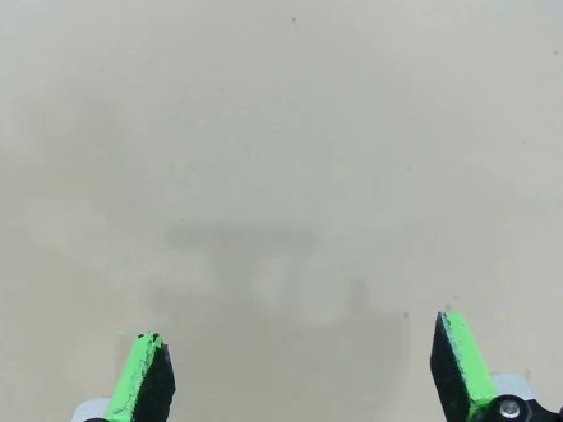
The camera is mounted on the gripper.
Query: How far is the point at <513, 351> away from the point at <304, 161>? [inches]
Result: ~7.1 in.
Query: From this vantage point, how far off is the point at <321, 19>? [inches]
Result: ~11.2 in.
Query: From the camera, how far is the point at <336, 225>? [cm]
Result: ~26.0 cm.
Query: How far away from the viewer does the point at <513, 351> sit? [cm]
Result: ~26.6 cm.
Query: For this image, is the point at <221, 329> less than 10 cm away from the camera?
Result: No.
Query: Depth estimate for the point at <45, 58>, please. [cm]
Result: ~25.1 cm.
